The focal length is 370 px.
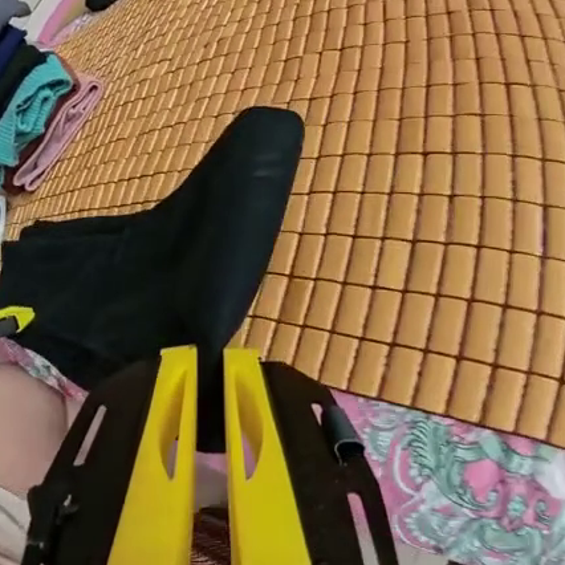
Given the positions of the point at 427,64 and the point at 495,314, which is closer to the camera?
the point at 495,314

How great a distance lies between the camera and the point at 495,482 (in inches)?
7.80

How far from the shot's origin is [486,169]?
26.1 cm

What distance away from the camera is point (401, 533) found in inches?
8.99

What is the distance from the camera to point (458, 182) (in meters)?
0.268

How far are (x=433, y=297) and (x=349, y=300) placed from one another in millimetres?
60

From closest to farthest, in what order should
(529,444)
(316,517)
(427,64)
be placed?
(316,517) → (529,444) → (427,64)

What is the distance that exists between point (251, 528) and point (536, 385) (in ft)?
0.730

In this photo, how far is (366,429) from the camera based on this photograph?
241mm

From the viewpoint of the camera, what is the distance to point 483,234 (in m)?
0.248

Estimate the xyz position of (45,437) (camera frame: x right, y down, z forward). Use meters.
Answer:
(-0.303, 0.194, 0.384)

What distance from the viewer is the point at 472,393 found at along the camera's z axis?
0.220m

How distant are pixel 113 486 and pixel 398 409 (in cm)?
21.4

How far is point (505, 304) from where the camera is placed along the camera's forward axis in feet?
0.747

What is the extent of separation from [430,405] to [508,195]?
0.519ft

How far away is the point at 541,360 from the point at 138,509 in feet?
0.809

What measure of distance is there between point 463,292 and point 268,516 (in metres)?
0.223

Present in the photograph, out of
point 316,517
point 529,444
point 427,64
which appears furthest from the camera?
point 427,64

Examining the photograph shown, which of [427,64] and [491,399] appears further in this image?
[427,64]

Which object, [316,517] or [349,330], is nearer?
[316,517]

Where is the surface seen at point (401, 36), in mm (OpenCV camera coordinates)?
(129, -252, 338)

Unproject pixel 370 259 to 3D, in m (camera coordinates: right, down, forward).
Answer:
(0.066, -0.018, 0.280)

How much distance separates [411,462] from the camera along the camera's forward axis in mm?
223
